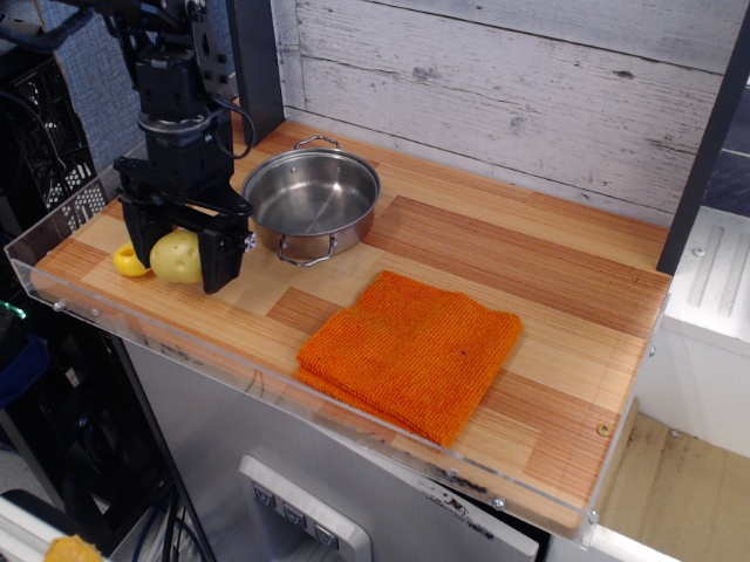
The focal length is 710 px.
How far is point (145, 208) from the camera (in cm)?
44.8
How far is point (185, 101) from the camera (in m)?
0.39
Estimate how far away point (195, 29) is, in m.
0.36
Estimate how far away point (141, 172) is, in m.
0.44
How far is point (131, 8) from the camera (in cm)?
32.3
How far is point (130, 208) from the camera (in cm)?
44.3
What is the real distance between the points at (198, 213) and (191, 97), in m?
0.08
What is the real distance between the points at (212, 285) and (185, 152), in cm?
8.5
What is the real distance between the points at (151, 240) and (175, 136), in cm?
9.7
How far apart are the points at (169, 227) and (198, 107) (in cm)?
10.3
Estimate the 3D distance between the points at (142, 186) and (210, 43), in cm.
10.9
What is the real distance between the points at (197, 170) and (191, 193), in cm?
1.4
